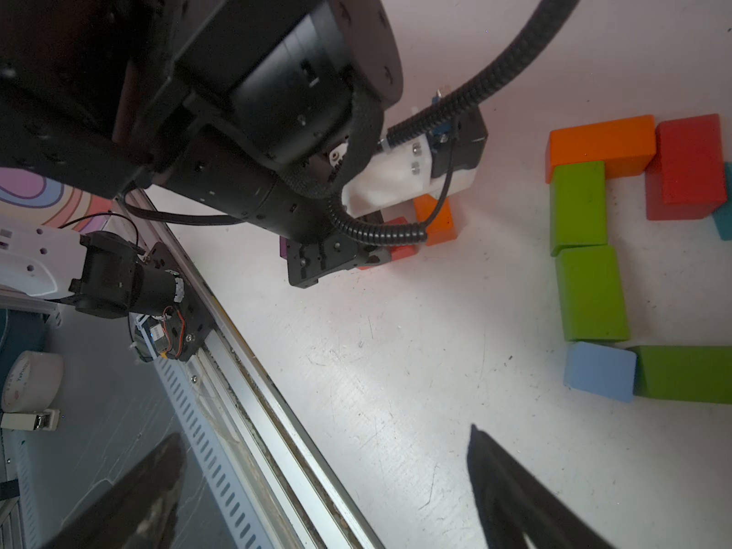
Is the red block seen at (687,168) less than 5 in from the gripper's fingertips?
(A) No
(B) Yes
A
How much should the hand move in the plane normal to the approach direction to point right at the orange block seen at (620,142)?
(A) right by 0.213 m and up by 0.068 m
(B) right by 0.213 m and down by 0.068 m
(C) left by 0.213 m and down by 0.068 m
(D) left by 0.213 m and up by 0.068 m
A
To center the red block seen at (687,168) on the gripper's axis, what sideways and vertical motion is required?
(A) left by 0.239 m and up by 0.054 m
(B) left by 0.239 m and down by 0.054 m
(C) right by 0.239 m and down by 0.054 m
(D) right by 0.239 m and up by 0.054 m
D
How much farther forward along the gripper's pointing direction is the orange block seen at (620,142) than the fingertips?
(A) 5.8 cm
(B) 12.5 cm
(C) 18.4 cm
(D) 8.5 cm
C
